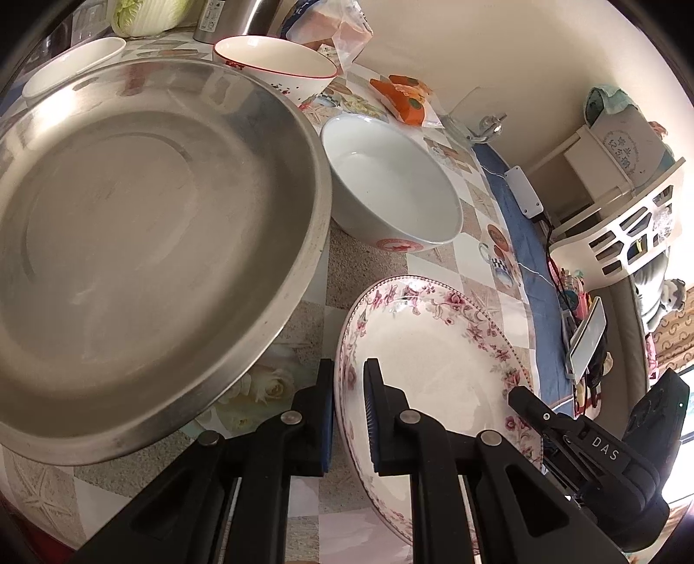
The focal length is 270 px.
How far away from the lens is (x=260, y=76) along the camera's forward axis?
131mm

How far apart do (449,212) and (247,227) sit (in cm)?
14.0

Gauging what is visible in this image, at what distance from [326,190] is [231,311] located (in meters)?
0.065

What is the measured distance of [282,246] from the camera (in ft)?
0.342

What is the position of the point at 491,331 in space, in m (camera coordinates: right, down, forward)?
(0.118, 0.027, 0.192)

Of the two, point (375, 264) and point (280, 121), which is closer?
point (280, 121)

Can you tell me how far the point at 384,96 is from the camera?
0.986 feet

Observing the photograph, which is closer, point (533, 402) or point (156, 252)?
point (156, 252)

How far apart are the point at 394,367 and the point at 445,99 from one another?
0.584 meters

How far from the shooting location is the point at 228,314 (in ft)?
0.310

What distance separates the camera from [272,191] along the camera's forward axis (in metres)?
0.126

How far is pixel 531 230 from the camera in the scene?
1.413 feet

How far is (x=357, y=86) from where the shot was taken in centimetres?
30.9

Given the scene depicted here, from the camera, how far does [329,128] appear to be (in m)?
0.141

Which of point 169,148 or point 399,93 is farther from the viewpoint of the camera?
point 399,93

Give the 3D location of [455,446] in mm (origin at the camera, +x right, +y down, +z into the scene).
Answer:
(35, 47, 69)

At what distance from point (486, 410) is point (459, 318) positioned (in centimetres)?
7.7

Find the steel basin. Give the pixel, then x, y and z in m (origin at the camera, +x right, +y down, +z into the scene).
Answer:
(143, 243), at (-0.091, -0.025, 0.093)
